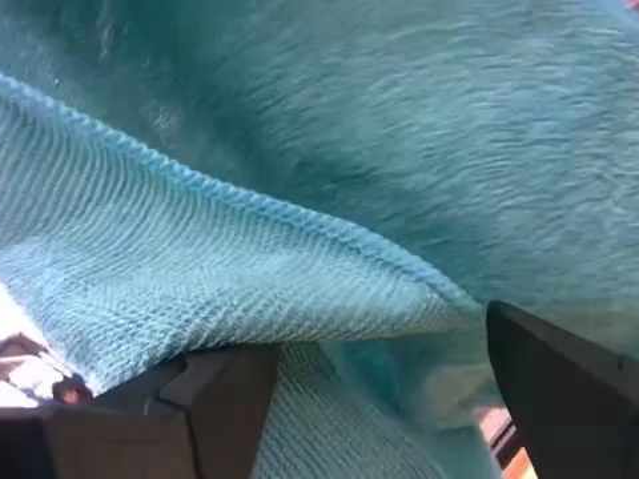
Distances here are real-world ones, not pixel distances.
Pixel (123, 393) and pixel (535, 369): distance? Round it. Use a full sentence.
The distance of pixel (123, 393) from pixel (535, 369) is about 3 inches.
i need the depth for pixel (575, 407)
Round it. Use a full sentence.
Pixel (575, 407) sits 3 inches from the camera.
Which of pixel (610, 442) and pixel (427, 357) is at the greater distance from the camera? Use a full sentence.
Of pixel (610, 442) and pixel (427, 357), the camera is farther from pixel (427, 357).
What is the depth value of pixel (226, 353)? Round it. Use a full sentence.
The z-distance from the camera to pixel (226, 353) is 3 inches.
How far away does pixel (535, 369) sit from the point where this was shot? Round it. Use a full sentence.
Looking through the camera, pixel (535, 369) is about 3 inches away.
